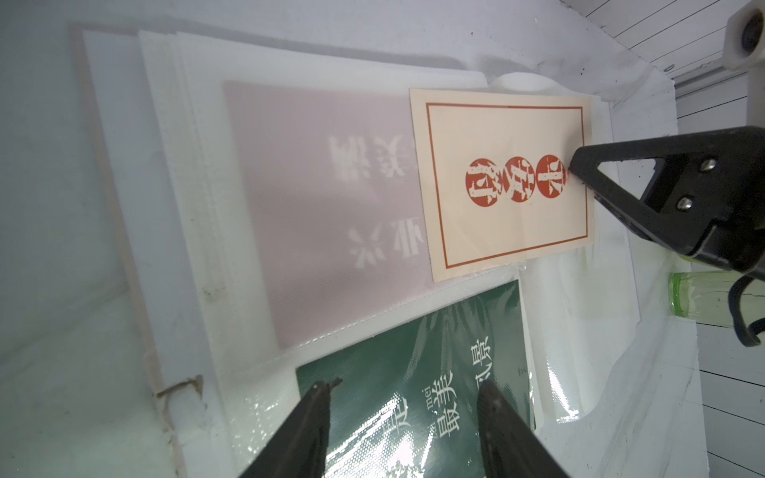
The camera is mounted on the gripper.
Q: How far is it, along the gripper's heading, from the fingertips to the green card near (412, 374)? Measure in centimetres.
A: I'd say 3.6 centimetres.
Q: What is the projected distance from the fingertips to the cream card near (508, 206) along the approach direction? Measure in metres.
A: Around 0.104 metres to go.
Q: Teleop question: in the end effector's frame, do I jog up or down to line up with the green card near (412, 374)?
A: For pointing at the green card near (412, 374), the required vertical shift in gripper coordinates is down.
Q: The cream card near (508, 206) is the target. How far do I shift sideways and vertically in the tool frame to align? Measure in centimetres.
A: In the gripper frame, pointing the fingers straight at the cream card near (508, 206) calls for a shift of 7.5 centimetres to the right and 2.7 centimetres up.
